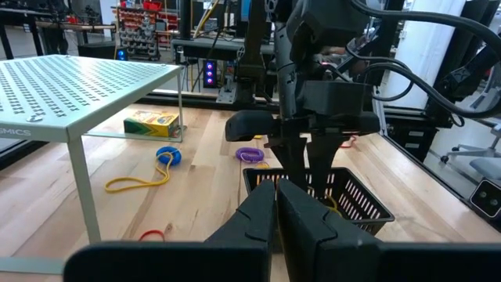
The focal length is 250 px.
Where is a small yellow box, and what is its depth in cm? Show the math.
Pixel: (150, 124)
Opposite edges: (123, 121), (178, 125)
Apparent span = √((178 - 123)² + (125 - 121)²) = 55 px
Physical span ≈ 11.4 cm
Distance from the camera = focal length · physical span / apparent span = 250 · 11.4 / 55 = 51.8 cm
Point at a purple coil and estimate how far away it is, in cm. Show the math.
Pixel: (249, 155)
Opposite edges: (236, 155), (264, 155)
Apparent span = 264 - 236 = 28 px
Physical span ≈ 5.6 cm
Distance from the camera = focal length · physical span / apparent span = 250 · 5.6 / 28 = 50.0 cm
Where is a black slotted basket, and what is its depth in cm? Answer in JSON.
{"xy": [362, 210], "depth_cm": 32.2}
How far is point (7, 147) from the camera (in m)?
0.408
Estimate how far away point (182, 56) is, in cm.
123.9
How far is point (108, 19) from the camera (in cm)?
389.8
